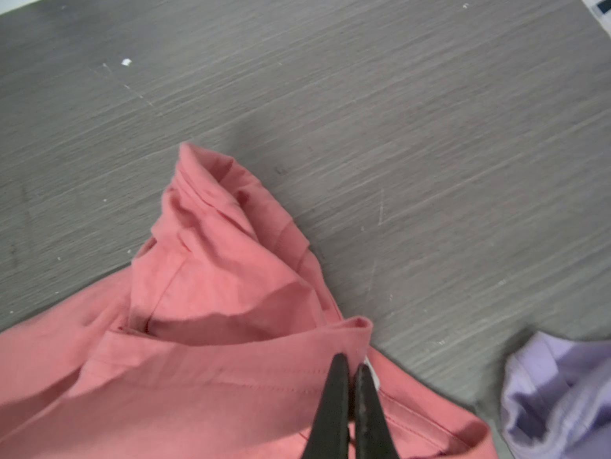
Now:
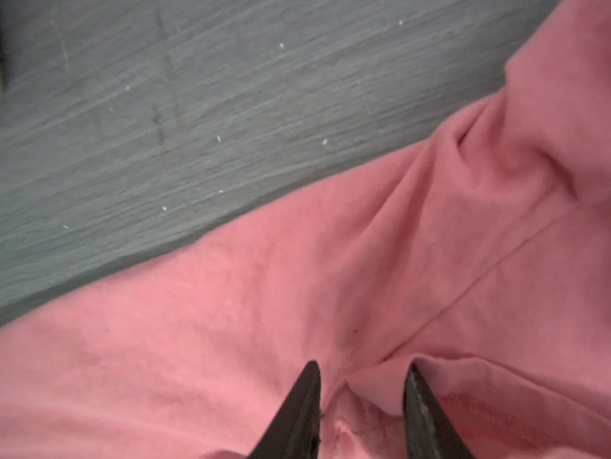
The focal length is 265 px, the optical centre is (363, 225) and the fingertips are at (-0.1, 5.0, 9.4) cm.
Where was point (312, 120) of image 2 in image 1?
[122, 239]
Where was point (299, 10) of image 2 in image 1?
[117, 181]
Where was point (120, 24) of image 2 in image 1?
out of view
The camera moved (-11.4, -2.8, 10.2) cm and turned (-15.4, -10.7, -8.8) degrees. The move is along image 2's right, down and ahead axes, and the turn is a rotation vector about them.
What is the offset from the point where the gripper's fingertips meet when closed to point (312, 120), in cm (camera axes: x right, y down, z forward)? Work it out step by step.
In image 1: (122, 239)
Lens distortion: small
With the camera's turn undone = (122, 239) rotated by (15.4, 10.7, 8.8) degrees = (199, 140)
Shift in x = 199 − 312 = -113 px
Pixels from centre = 199 − 363 = -164 px
Depth = (focal length × move right − pixels from centre × move ahead) / shift = (265 × (-11.4) − (-164) × 10.2) / (-113) = (-3021 − (-1672.8)) / (-113) = -1348.2 / (-113) = 11.9 cm
Right of the camera ≈ -2.3 cm
Down from the camera ≈ -4.5 cm
From the fingertips = (right, down, depth) − fingertips = (-2.3, -4.5, 11.9) − (-0.1, 5.0, 9.4) = (-2.2, -9.5, 2.5) cm
Between the fingers? no
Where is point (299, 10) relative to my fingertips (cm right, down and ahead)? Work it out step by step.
In image 1: (117, 181)
Lens distortion: small
With the camera's turn undone = (117, 181) rotated by (15.4, 10.7, 8.8) degrees = (192, 82)
Shift in x = 192 − 299 = -107 px
Pixels from centre = 192 − 363 = -171 px
Depth = (focal length × move right − pixels from centre × move ahead) / shift = (265 × (-11.4) − (-171) × 10.2) / (-107) = (-3021 − (-1744.2)) / (-107) = -1276.8 / (-107) = 11.9 cm
Right of the camera ≈ -2.9 cm
Down from the camera ≈ -9.1 cm
From the fingertips = (right, down, depth) − fingertips = (-2.9, -9.1, 11.9) − (-0.1, 5.0, 9.4) = (-2.8, -14.1, 2.5) cm
Between the fingers? no
